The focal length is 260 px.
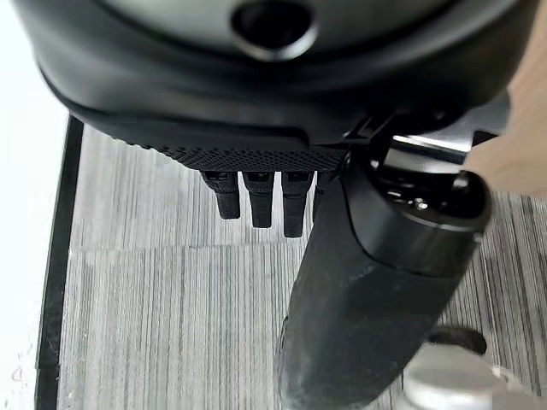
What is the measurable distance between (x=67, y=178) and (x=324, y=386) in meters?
0.86

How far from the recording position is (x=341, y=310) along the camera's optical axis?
2.42 inches

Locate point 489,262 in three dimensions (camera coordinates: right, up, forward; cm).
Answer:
(38.4, -9.0, 48.9)

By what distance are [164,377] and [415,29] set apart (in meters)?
0.70

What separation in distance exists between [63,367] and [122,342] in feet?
0.54

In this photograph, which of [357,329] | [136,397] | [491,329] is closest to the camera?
[357,329]

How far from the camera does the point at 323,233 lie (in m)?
0.06

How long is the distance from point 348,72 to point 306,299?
0.06 meters

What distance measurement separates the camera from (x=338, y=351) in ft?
0.22

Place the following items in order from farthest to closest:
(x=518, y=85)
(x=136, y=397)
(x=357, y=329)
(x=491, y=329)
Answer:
(x=136, y=397) → (x=491, y=329) → (x=518, y=85) → (x=357, y=329)

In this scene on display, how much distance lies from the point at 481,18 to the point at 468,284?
0.57 meters

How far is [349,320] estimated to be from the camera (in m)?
0.06

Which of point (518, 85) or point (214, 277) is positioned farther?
point (214, 277)

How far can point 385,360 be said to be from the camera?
63 mm

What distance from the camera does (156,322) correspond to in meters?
0.58

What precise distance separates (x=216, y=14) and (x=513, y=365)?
65.2 cm

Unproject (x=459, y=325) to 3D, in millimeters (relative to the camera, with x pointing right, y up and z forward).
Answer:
(320, -204, 478)

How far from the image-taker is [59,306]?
0.63 meters

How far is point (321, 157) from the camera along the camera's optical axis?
70 millimetres

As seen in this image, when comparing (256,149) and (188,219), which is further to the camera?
(188,219)

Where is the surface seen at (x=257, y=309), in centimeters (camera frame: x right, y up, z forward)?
(-5.9, -20.1, 55.0)

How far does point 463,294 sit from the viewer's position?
0.49 metres

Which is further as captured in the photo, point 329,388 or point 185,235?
point 185,235
